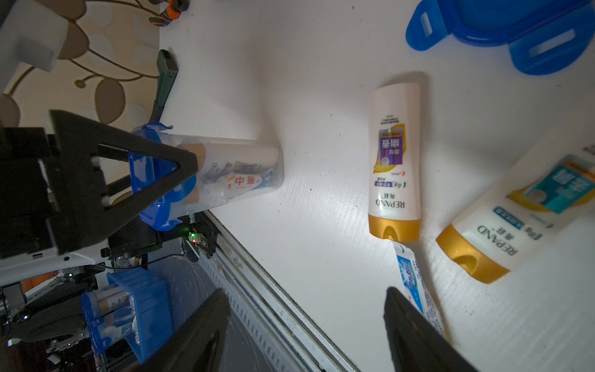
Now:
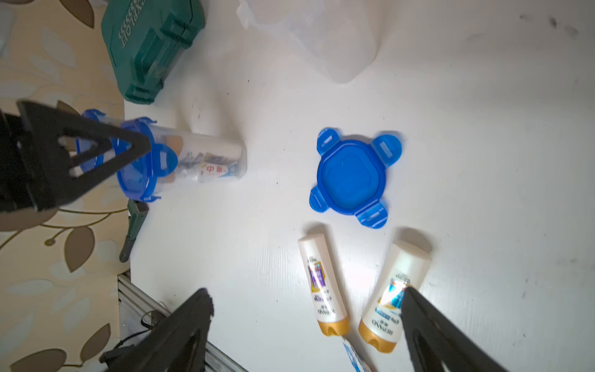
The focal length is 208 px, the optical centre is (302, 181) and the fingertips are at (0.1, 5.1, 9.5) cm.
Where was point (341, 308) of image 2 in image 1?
[415, 205]
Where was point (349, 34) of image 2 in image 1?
out of view
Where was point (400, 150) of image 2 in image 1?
out of view
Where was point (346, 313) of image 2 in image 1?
[420, 215]
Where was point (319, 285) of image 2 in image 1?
[390, 162]
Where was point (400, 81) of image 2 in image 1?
out of view
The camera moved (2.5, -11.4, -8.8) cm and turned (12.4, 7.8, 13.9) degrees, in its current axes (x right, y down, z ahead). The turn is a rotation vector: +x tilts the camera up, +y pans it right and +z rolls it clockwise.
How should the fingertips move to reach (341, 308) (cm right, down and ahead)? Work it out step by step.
In image 1: (415, 205)
Lens distortion: small, but non-square pixels can throw off triangulation
Depth by eye ~ 25.9 cm
Right of the camera ~ 4.8 cm
Down from the camera ~ 14.7 cm
Offset = (right, down, depth) - fingertips = (4.8, 14.7, 25.9) - (0.1, 5.1, 9.5) = (4.7, 9.6, 16.4) cm
Is that point where the fingertips would close? no
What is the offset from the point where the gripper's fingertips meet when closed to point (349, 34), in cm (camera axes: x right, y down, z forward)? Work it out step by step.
In image 1: out of view, so can't triangulate
Depth by eye ~ 19.2 cm
Right of the camera ~ 4.4 cm
Down from the camera ~ -12.7 cm
Offset = (right, down, depth) - fingertips = (4.4, -12.7, 19.2) - (0.1, 5.1, 9.5) = (4.3, -17.8, 9.7) cm
Is that point where the fingertips would close? no
